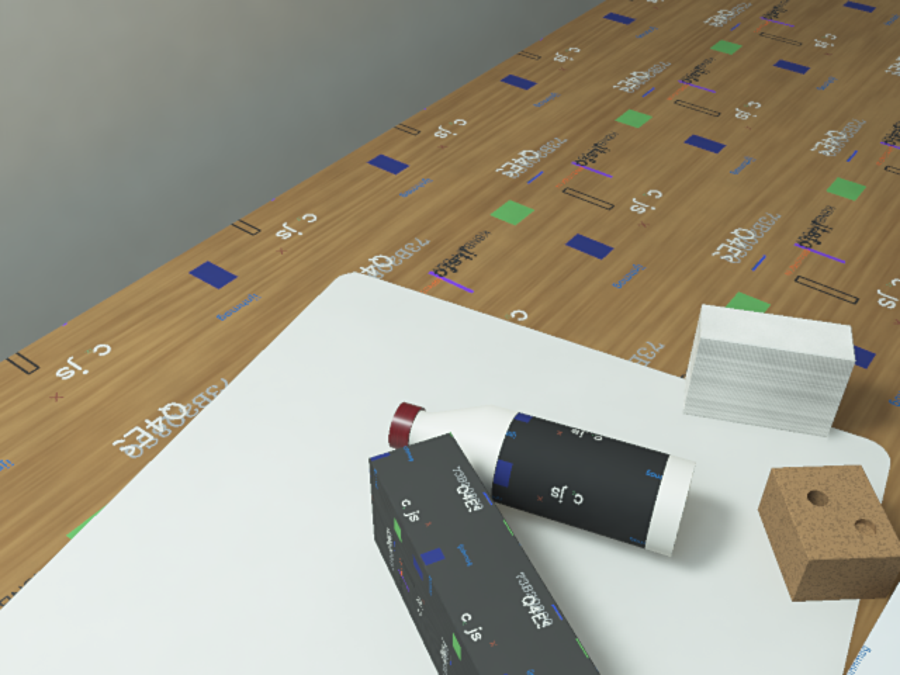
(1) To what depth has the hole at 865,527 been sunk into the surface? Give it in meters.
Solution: 0.004 m
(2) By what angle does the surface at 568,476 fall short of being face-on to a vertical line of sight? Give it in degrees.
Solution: 42°
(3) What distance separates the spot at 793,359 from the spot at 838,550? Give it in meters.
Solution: 0.131 m
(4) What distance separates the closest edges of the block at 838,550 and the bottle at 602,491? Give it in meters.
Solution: 0.044 m
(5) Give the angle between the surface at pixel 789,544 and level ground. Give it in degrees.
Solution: 90°
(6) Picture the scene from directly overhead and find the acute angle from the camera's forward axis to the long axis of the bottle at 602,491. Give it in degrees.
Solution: 69°
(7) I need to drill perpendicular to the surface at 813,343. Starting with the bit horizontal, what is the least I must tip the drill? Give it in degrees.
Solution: 90°
